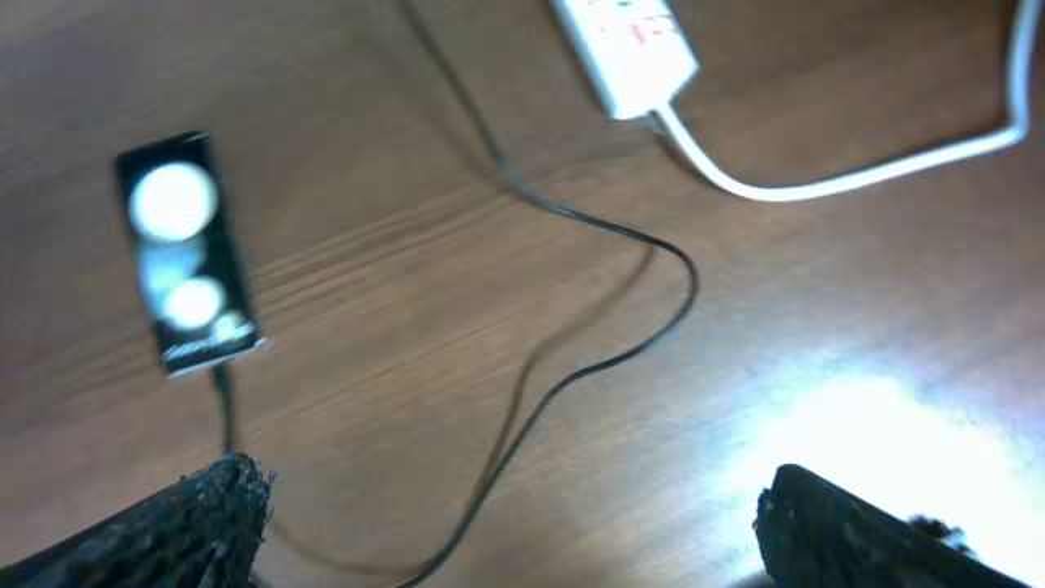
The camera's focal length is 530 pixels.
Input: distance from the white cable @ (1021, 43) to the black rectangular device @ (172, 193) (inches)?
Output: 25.3 inches.
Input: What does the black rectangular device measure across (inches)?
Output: 2.7 inches.
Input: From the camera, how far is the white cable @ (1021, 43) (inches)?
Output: 15.8 inches.
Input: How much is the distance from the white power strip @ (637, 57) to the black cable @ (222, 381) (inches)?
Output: 14.4 inches.
